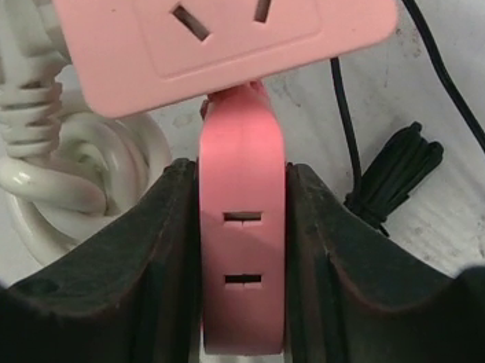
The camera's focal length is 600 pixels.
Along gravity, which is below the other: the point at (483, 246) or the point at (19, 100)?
point at (483, 246)
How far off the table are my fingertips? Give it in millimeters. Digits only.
101
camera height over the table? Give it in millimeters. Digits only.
242
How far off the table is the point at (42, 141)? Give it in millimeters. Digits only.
116
